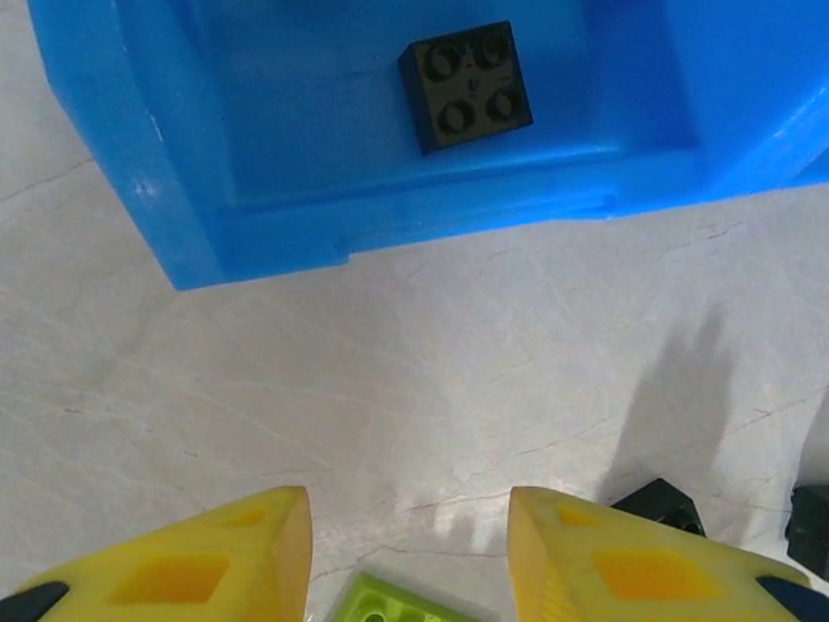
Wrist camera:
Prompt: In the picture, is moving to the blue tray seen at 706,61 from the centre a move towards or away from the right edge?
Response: Towards.

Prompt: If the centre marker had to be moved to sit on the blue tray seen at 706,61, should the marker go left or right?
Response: Right.

